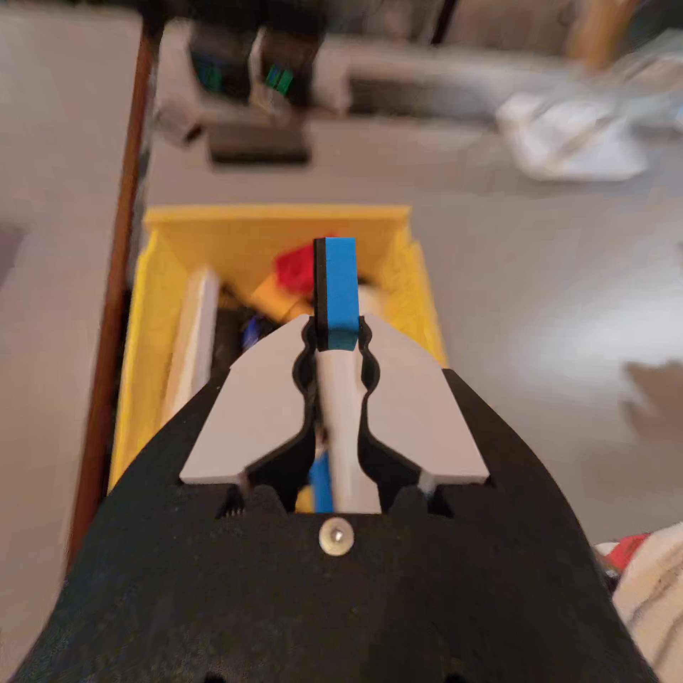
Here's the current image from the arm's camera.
camera-to-yellow bin located at x=259, y=229 distance	0.245 m
camera-to-blue block located at x=342, y=291 distance	0.134 m
camera-to-grey table located at x=517, y=295 distance	0.373 m
camera-to-red brick located at x=294, y=268 distance	0.279 m
camera-to-white bar located at x=196, y=333 distance	0.234 m
camera-to-spot at pixel x=254, y=174 distance	0.373 m
further back: the spot at pixel x=495, y=676 or the spot at pixel x=312, y=196	the spot at pixel x=312, y=196
